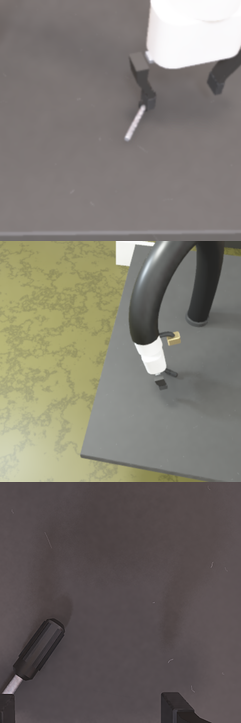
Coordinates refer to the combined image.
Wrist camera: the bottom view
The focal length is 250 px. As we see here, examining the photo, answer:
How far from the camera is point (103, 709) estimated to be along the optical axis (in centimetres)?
17.3

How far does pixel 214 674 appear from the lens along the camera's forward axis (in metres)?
0.202

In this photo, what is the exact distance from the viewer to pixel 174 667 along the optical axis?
195 millimetres

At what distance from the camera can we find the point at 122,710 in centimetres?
17.6

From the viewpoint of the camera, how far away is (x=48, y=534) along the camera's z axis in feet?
0.657

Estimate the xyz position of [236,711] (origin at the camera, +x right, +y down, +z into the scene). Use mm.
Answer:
(86, 82, 198)

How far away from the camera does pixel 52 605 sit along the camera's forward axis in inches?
7.23

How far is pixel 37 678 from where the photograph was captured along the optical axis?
16.6 cm

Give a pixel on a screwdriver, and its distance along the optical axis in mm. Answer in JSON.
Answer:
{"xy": [36, 653], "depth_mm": 156}

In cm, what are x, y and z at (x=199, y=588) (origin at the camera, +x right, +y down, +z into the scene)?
(6.6, -1.1, 22.2)

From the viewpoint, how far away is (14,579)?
0.182 m
